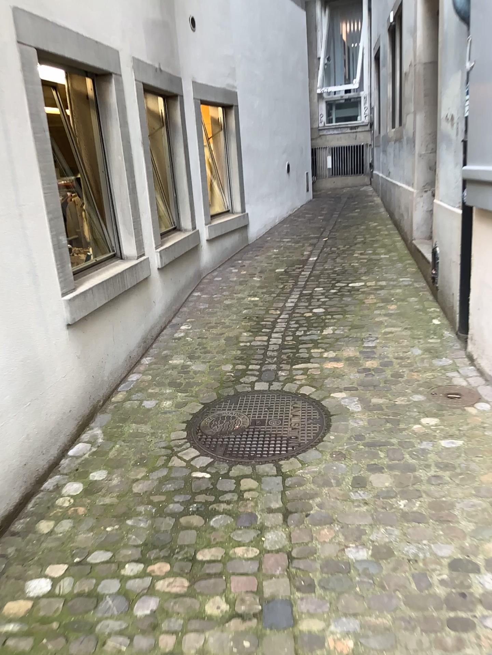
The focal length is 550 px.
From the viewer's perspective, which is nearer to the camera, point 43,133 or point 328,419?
point 43,133

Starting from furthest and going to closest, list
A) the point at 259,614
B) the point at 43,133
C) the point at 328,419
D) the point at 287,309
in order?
the point at 287,309
the point at 328,419
the point at 43,133
the point at 259,614

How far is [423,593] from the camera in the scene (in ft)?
5.75

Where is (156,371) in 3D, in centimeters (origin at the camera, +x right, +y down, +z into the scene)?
(-58, 33, 355)

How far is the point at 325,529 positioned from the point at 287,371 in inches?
56.3

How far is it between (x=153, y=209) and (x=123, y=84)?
87cm

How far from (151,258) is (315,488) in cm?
221

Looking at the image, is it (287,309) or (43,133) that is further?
(287,309)

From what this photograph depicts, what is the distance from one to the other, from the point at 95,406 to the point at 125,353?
21.7 inches

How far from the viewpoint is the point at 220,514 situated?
220 cm

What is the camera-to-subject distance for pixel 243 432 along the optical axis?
9.14 feet

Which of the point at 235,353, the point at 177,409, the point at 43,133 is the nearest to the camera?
the point at 43,133

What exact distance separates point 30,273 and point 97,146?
57.2 inches

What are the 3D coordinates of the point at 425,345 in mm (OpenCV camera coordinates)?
(1170, 163, 3539)

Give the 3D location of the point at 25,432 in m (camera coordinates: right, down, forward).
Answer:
(-0.96, 0.49, 2.39)

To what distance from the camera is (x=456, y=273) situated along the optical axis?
3426mm

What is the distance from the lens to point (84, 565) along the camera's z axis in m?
2.02

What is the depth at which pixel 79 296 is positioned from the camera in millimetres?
2926

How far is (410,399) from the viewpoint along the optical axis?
9.59ft

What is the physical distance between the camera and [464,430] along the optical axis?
2588 millimetres

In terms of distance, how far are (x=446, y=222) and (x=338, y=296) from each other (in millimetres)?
1236

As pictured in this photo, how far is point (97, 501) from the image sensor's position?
92.7 inches
